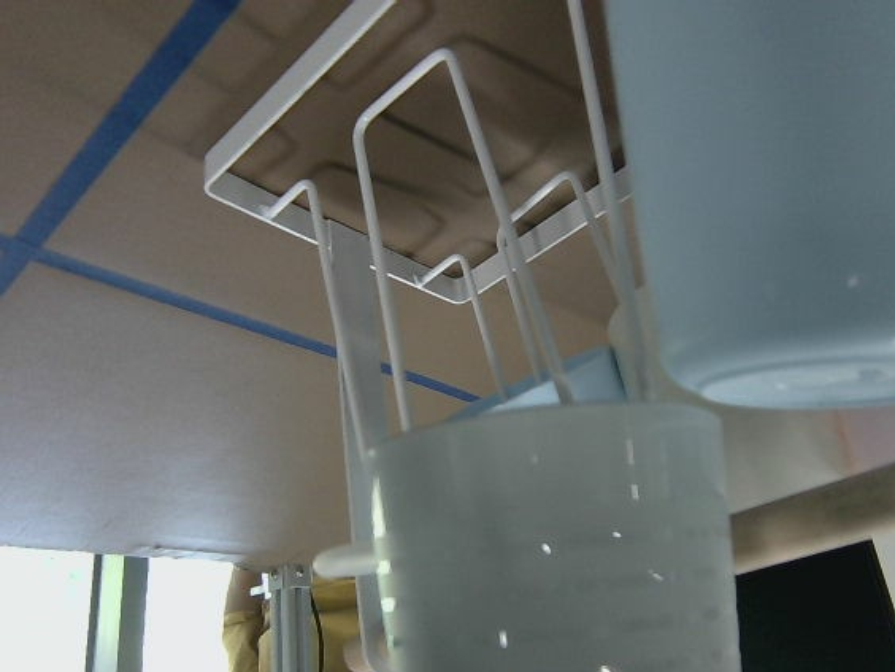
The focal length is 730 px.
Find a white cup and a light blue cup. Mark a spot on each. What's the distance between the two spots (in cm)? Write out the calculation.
White cup: pixel (556, 564), depth ≈ 10.7 cm
Light blue cup: pixel (819, 150), depth ≈ 9.5 cm
Offset across the image ≈ 6.6 cm
Depth offset = 10.7 − 9.5 = 1.2 cm
Straight-line distance = √(offset across the image² + depth offset²) = √(6.6² + 1.2²) = 6.7 cm
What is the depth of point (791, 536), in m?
0.16
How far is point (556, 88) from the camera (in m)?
0.26
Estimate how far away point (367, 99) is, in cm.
24.9
